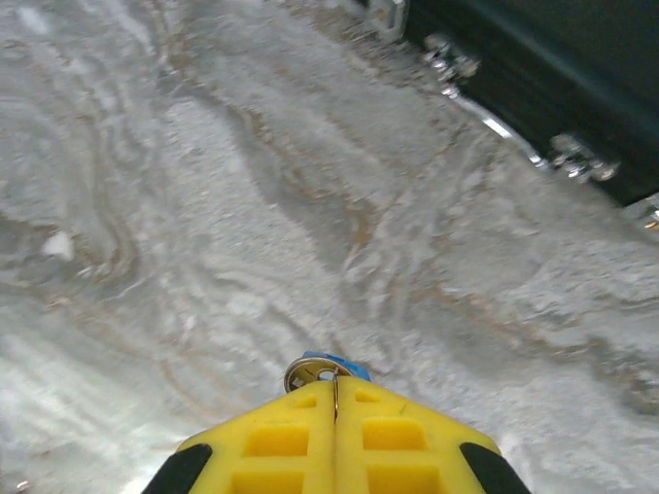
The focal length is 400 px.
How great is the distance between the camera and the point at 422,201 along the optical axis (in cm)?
25.3

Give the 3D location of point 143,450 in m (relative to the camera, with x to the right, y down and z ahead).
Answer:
(-0.110, 0.120, 0.235)

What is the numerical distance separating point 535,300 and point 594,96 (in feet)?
0.373

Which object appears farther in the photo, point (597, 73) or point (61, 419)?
point (61, 419)

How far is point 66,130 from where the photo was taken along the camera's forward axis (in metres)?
0.280

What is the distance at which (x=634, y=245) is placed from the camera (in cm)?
24.0

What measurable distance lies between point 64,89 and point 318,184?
0.655 ft

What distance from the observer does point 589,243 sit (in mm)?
242

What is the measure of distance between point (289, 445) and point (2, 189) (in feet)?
1.002

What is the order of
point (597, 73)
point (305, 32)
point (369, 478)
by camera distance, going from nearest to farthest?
point (369, 478), point (597, 73), point (305, 32)

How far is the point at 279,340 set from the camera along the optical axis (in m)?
0.242

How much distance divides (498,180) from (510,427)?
0.147m

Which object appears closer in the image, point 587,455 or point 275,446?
point 275,446

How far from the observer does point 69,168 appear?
0.274 meters

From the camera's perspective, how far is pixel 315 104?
271mm

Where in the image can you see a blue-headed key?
(347, 364)

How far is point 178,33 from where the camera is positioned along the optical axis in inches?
11.38

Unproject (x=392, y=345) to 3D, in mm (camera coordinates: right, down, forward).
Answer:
(37, 58, 237)
